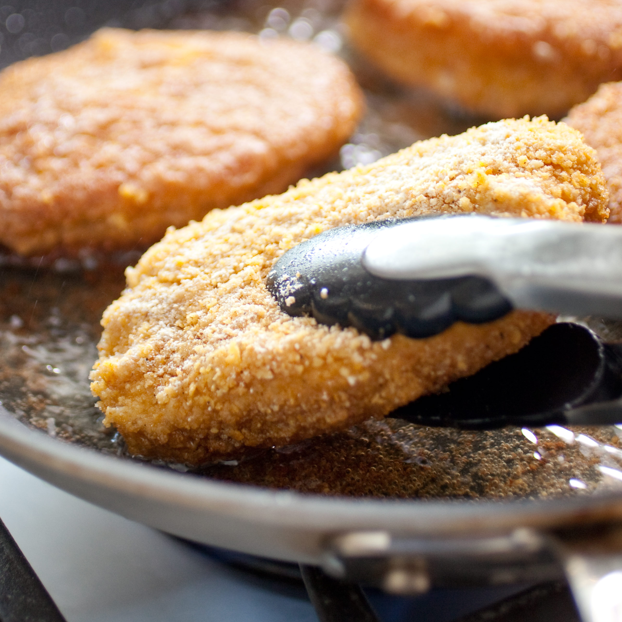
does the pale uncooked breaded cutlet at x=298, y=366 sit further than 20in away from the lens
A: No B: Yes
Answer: A: No
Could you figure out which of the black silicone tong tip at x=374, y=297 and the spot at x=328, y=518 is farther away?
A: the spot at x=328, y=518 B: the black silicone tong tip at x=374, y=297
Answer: B: the black silicone tong tip at x=374, y=297
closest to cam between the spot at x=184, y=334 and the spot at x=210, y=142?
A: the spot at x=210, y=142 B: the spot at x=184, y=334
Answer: B: the spot at x=184, y=334
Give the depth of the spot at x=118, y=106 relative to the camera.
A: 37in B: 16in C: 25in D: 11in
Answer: B: 16in
